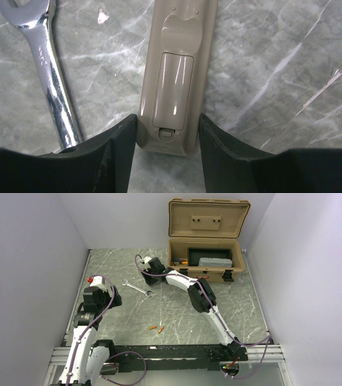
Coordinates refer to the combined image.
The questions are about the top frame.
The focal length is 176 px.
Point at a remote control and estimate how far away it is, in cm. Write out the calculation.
Position in the image: (177, 76)
Edges: (145, 70), (206, 78)
Apparent span = sqrt((206 - 145)^2 + (78 - 70)^2) = 62 px
Actual span: about 4.8 cm
Depth = focal length * actual span / apparent span = 176 * 4.8 / 62 = 13.6 cm
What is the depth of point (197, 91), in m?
0.136
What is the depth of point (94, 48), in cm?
15.5
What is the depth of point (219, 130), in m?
0.103
